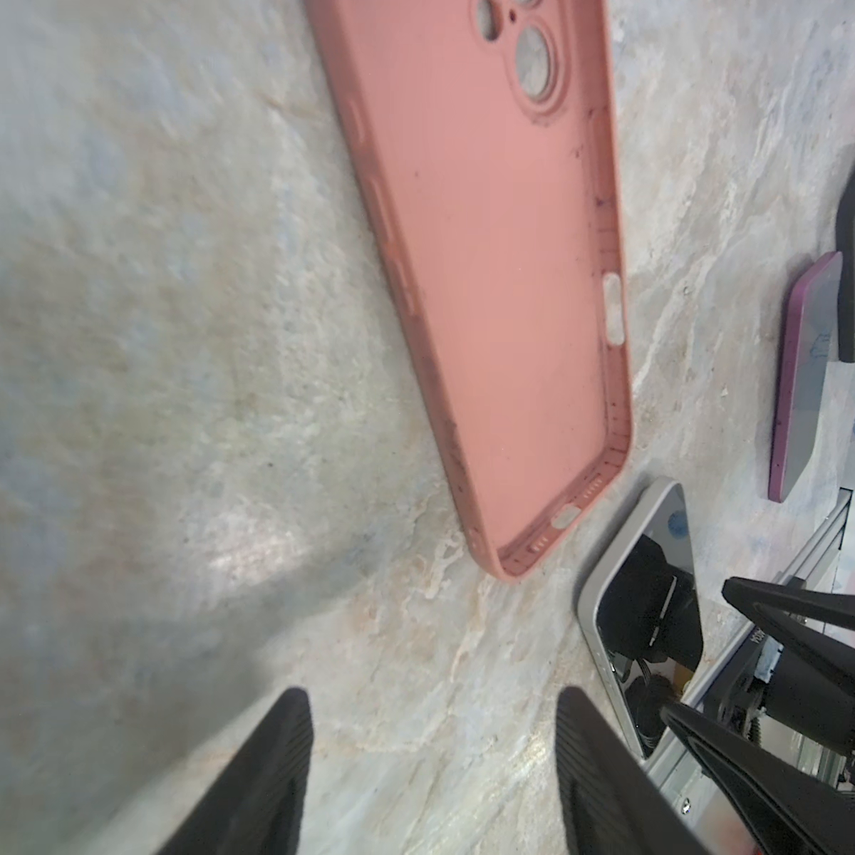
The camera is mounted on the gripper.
Starting from the middle of the photo, should the arm slide left or right to touch the purple-edged phone near (812, 304)? Return JSON.
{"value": "right"}
Splitting the photo into two halves along a vertical line through the gripper, is the purple-edged phone near (812, 304) missing from the left or right part? Return JSON.
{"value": "left"}
